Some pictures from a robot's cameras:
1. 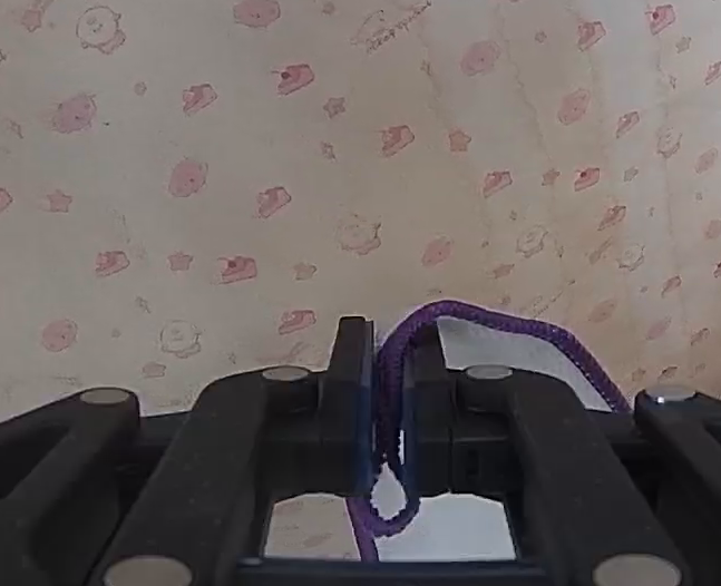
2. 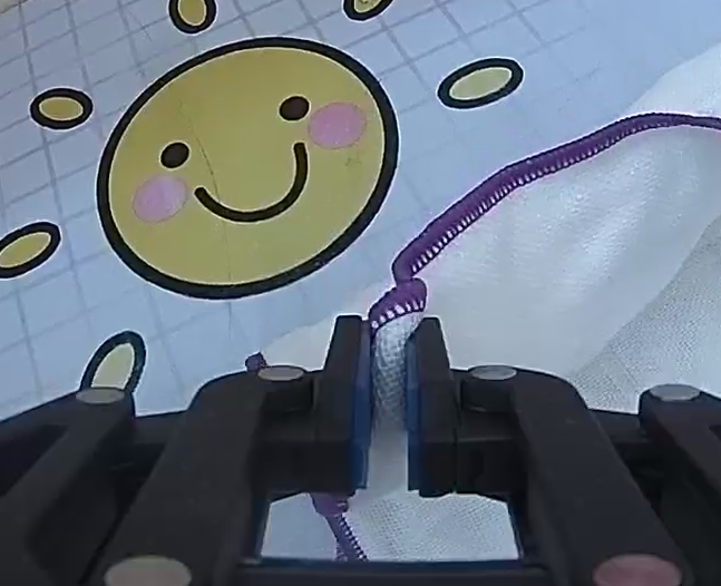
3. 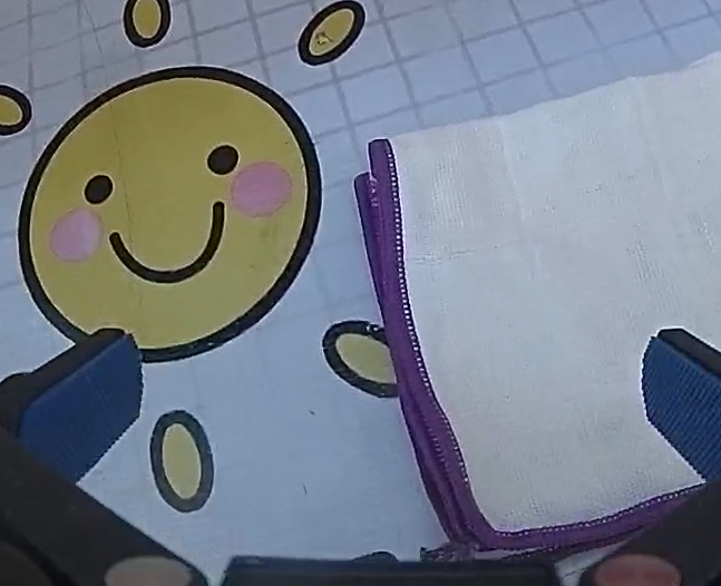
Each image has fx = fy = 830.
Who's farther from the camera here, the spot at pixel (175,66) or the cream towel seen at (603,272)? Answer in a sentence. Measured from the camera, the farther of the spot at pixel (175,66) and the cream towel seen at (603,272) is the spot at pixel (175,66).
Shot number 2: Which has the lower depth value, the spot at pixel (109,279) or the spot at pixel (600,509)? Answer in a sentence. Between the spot at pixel (109,279) and the spot at pixel (600,509), the one closer to the camera is the spot at pixel (600,509).
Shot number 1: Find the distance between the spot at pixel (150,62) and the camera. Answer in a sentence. From the lens, the spot at pixel (150,62) is about 19.8 centimetres away.
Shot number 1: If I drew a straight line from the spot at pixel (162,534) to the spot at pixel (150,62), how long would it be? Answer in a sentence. The spot at pixel (162,534) and the spot at pixel (150,62) are 15.4 centimetres apart.
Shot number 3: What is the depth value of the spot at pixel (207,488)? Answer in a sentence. The z-distance from the camera to the spot at pixel (207,488) is 25.6 centimetres.
